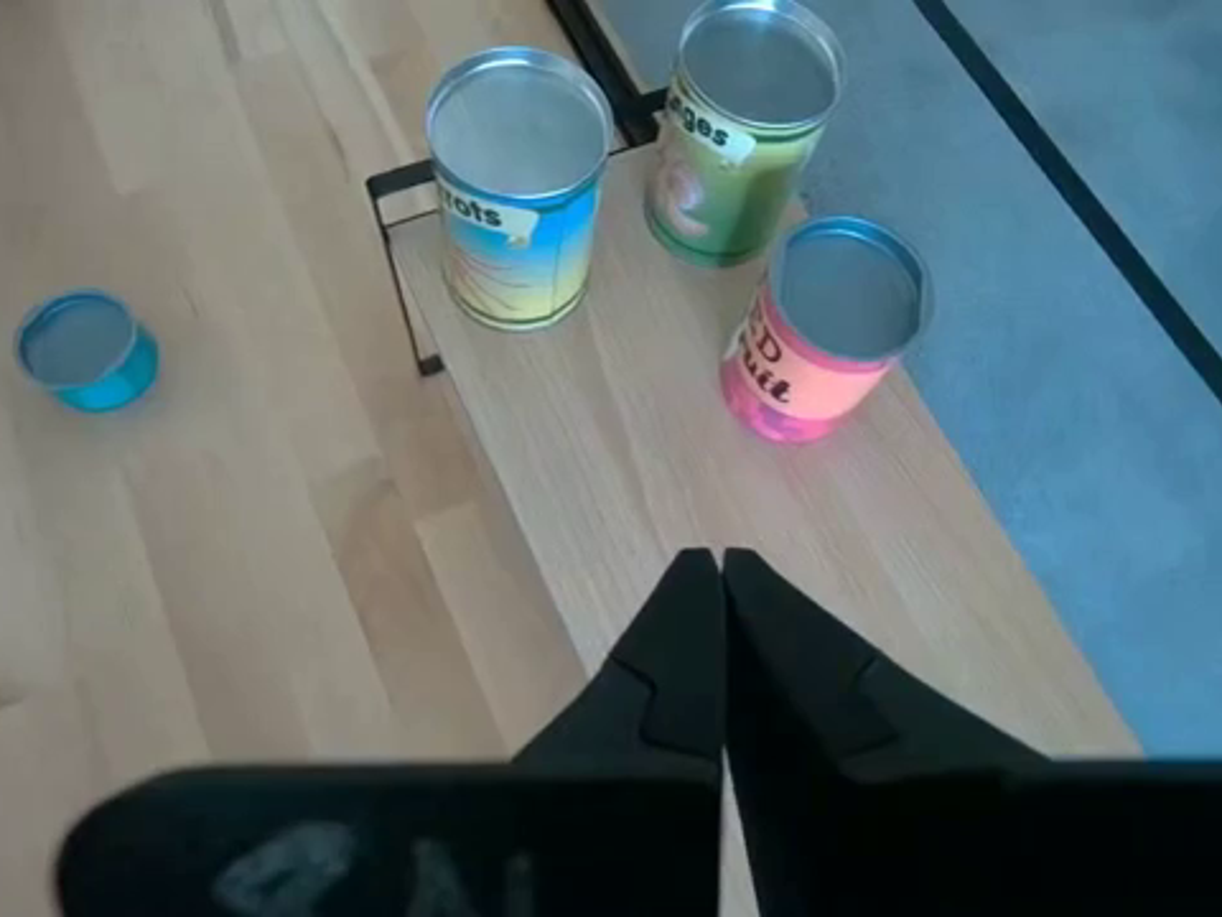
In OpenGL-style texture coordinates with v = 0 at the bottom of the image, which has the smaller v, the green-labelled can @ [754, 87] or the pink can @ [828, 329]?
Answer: the pink can
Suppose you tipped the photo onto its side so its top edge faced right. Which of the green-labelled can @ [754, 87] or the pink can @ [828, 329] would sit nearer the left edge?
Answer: the pink can
